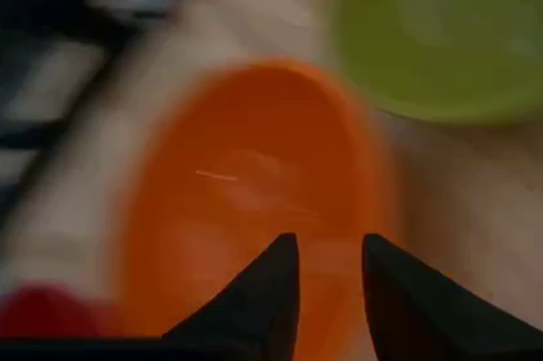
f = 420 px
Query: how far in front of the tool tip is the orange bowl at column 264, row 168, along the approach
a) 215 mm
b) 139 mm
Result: a
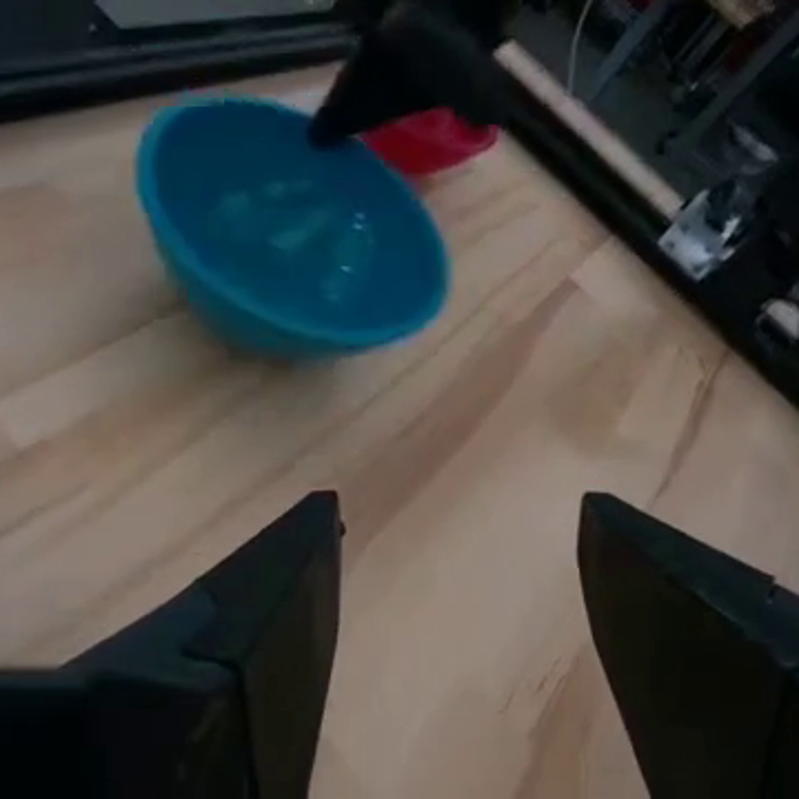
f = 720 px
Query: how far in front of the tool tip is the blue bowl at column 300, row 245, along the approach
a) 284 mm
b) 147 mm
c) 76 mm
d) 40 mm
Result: a
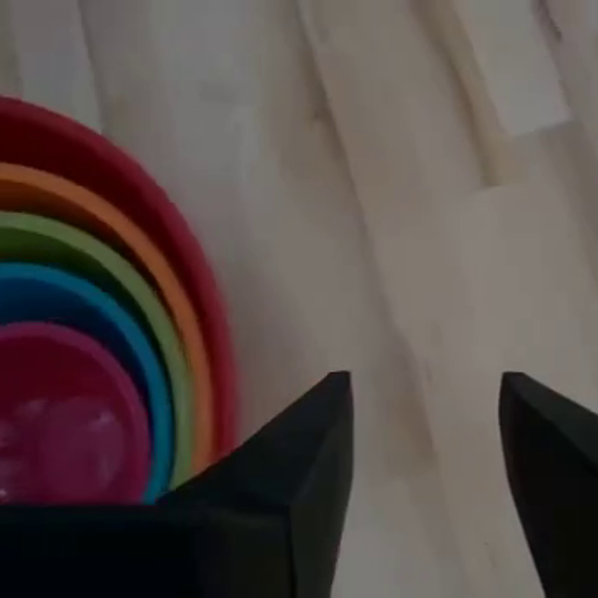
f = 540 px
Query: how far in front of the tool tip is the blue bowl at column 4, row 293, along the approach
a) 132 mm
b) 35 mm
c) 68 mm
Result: a
